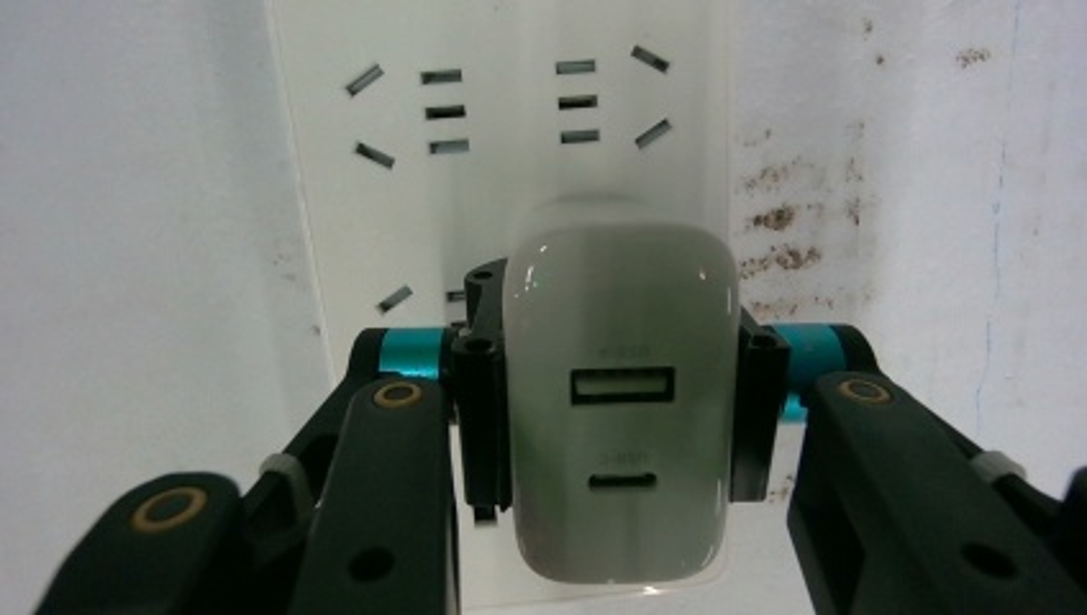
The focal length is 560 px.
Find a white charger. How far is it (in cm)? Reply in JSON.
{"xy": [621, 288], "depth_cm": 7.5}
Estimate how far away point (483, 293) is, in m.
0.107
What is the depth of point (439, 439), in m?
0.066
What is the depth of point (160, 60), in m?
0.126
